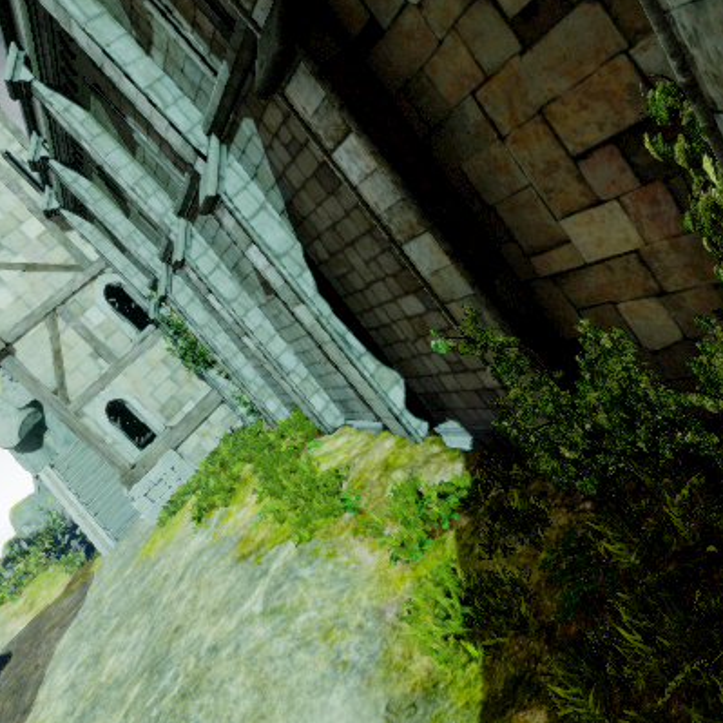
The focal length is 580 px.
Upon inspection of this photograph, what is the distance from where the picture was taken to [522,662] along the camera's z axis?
4.99 m

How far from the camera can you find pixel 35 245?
17.8 metres

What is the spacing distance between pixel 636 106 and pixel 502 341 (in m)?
2.29

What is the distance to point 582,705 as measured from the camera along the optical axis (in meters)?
4.21

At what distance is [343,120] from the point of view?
5.15m

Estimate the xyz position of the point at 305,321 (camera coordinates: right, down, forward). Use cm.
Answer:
(-90, -65, 914)

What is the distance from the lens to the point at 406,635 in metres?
6.28

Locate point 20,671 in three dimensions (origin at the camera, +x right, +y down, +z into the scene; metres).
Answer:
(-9.92, 8.95, 16.94)

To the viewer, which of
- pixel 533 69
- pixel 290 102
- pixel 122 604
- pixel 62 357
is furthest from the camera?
pixel 62 357

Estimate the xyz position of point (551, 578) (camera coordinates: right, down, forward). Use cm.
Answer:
(173, 197, 545)

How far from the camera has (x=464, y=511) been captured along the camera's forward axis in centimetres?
725

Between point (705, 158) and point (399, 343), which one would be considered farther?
point (399, 343)

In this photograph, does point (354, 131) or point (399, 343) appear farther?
point (399, 343)

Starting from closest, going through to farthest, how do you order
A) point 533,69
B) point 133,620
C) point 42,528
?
point 533,69 → point 133,620 → point 42,528

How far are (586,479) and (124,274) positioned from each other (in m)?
16.3

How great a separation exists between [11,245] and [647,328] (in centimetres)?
1854

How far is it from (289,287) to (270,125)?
7.83 ft

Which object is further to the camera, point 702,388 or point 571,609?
point 571,609

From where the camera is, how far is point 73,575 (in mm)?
22972

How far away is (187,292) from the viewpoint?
49.6 ft

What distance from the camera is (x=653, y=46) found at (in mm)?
3489

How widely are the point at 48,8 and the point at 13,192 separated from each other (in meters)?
11.6

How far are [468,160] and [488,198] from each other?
1.29ft
